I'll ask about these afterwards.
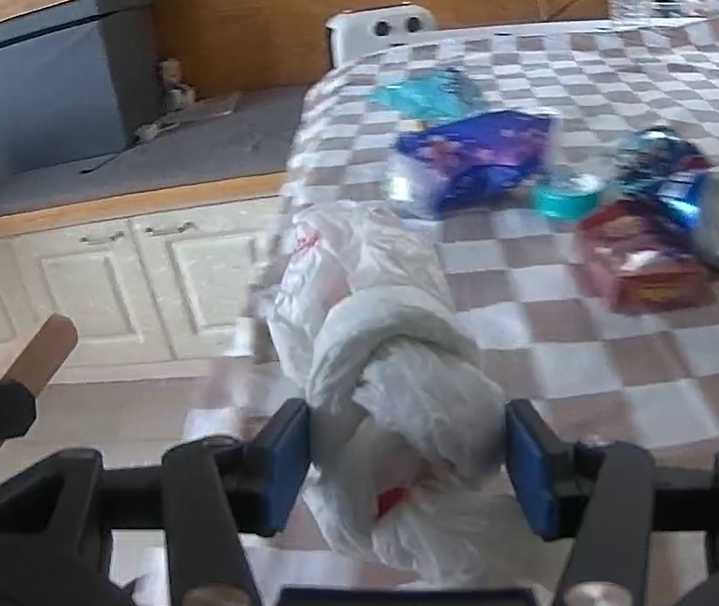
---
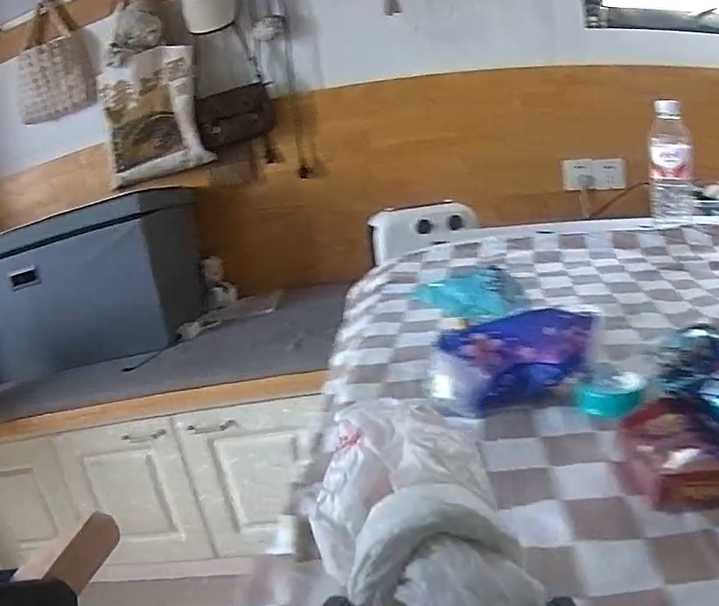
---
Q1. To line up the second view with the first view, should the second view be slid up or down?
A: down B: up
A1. B

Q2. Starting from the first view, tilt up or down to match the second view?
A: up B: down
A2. A

